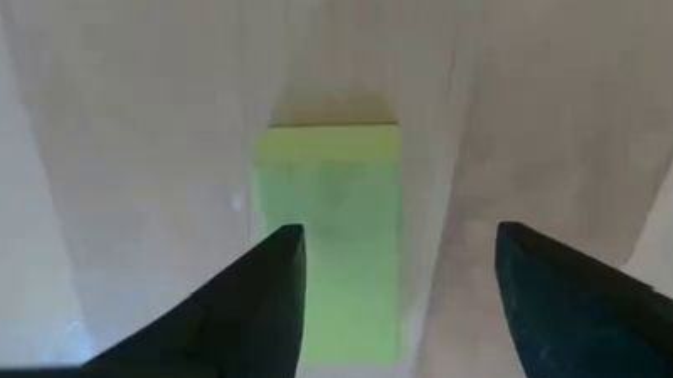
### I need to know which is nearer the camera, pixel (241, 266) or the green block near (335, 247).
Pixel (241, 266).

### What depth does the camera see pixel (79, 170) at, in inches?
Approximately 4.8 inches.

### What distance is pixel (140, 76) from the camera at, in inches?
Approximately 4.3 inches.

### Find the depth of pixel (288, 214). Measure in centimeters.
Approximately 10.9 centimeters.

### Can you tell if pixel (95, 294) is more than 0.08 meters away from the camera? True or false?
True.

